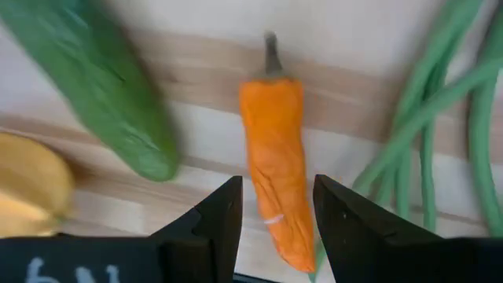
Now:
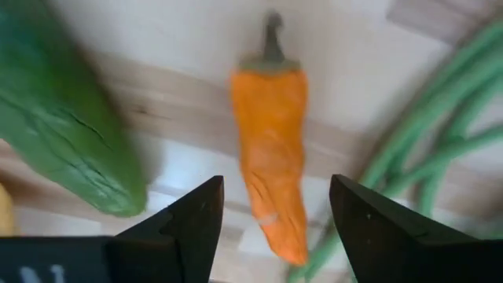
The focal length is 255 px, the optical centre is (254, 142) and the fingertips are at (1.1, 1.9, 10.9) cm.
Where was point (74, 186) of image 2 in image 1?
[120, 148]
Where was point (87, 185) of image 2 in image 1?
[131, 147]
